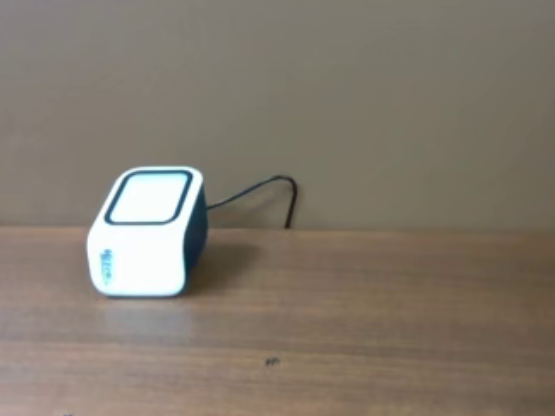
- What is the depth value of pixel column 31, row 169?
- 69.9 centimetres
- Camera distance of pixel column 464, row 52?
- 54.4 centimetres
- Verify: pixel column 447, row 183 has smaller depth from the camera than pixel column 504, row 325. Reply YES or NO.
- NO
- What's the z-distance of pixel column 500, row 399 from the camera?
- 35.3 centimetres
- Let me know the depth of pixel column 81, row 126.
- 66.4 centimetres
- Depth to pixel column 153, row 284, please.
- 52.2 centimetres
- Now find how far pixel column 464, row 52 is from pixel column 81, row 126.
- 42.5 centimetres
